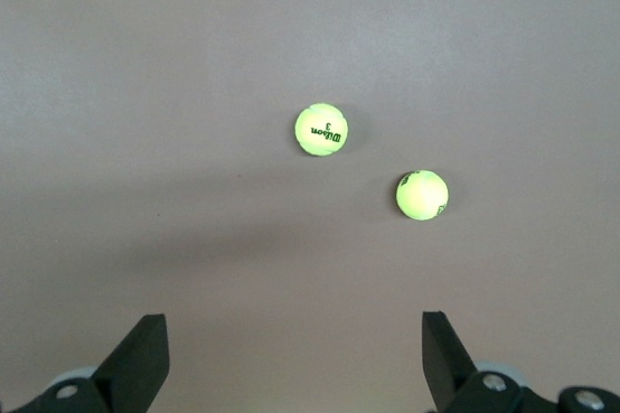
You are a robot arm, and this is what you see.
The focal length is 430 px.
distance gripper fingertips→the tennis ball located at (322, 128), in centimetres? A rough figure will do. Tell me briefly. The distance from the fingertips to the tennis ball located at (322, 128) is 40 centimetres.
